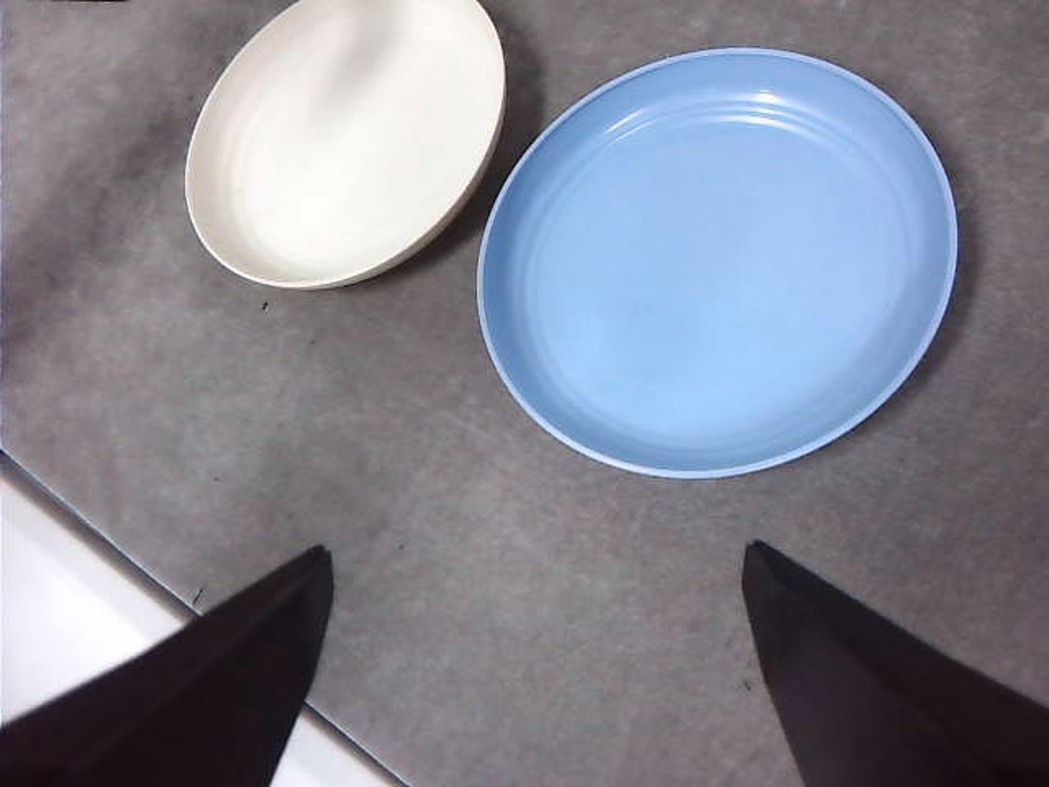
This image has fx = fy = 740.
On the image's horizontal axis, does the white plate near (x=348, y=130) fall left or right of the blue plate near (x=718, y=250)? left
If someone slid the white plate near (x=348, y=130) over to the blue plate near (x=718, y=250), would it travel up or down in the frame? down
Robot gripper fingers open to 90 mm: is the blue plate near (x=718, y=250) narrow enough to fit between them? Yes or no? No
